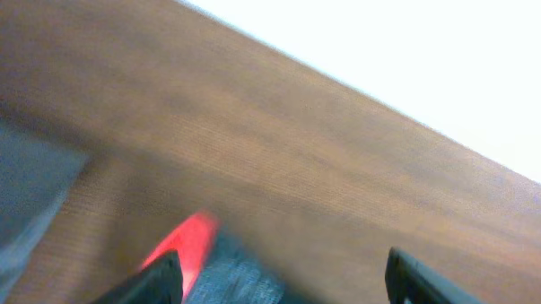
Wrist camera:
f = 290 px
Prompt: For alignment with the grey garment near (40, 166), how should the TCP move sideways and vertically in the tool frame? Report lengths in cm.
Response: 12.9 cm to the left, 0.3 cm up.

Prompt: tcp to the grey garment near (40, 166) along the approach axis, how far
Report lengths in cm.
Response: 6.5 cm.

